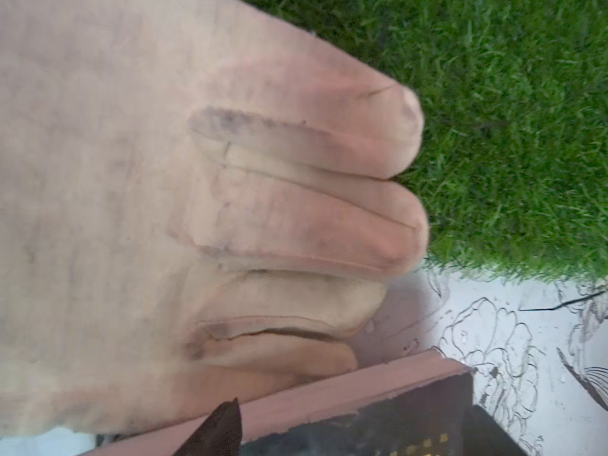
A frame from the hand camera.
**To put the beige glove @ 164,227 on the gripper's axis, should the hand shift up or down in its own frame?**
Up

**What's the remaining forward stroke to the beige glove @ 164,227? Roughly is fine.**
0.03 m

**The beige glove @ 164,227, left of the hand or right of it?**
Left

